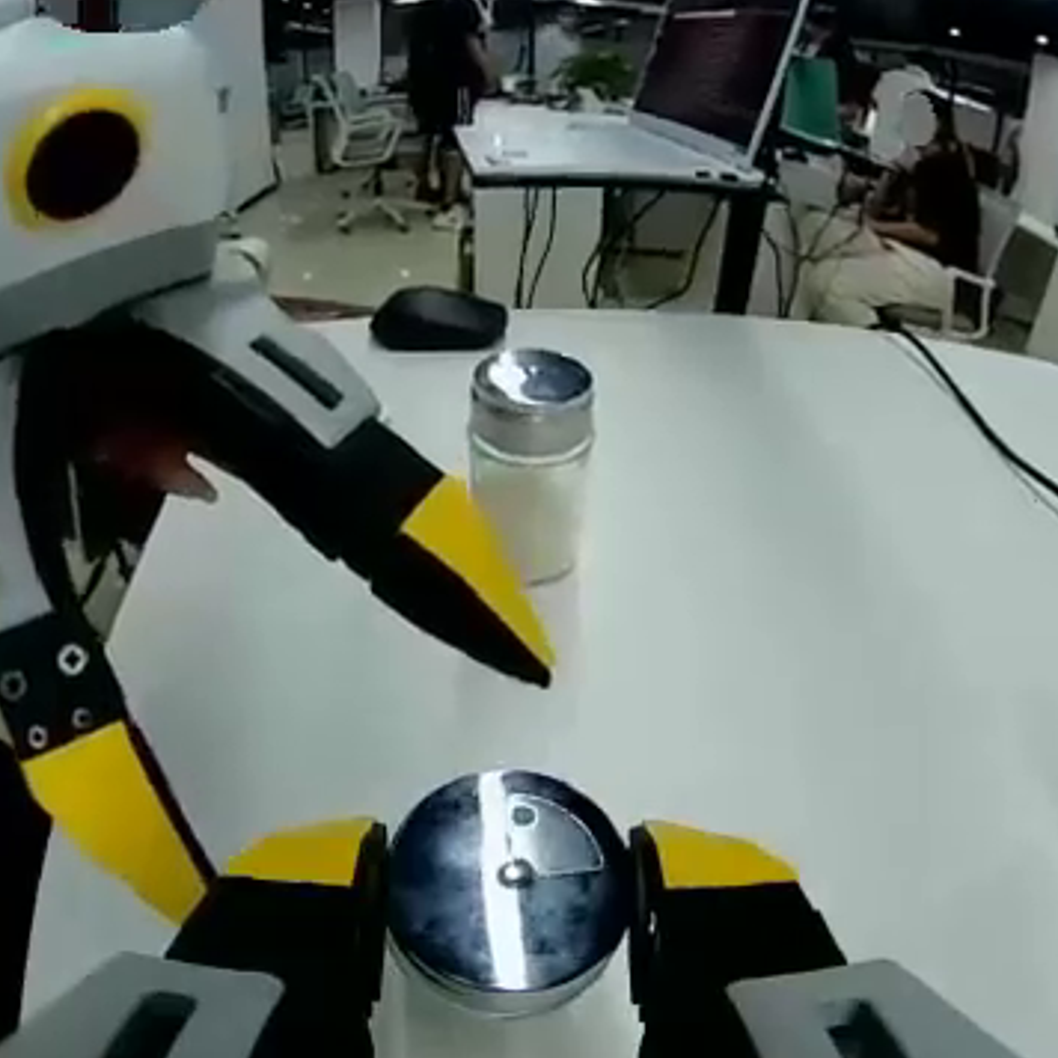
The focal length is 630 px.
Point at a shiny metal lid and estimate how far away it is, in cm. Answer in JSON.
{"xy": [509, 896], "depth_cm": 9.2}
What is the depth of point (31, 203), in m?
0.072
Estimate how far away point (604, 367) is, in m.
0.415
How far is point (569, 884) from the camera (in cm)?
9.4
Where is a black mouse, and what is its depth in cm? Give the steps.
Pixel: (417, 322)
Edge pixels: (372, 319), (506, 319)
Size in the image = 506 - 372 = 134 px
Physical size ≈ 9.7 cm
Distance = focal length × physical size / size in the image = 630 × 9.7 / 134 = 45.6 cm
